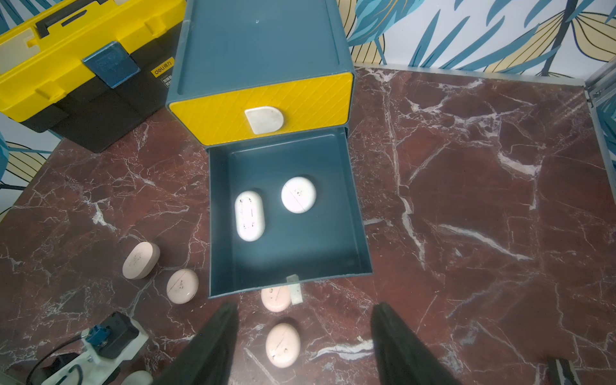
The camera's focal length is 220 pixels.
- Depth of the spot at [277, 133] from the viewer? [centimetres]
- 27.0 cm
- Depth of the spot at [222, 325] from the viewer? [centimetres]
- 8.0 cm
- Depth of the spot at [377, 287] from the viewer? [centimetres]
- 33.5 cm
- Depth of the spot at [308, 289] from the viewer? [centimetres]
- 34.5 cm
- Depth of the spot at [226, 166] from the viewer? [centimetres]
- 33.6 cm
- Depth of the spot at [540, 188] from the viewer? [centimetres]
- 36.2 cm
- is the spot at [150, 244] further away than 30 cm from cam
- yes
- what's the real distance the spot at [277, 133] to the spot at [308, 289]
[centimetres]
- 22.9 cm
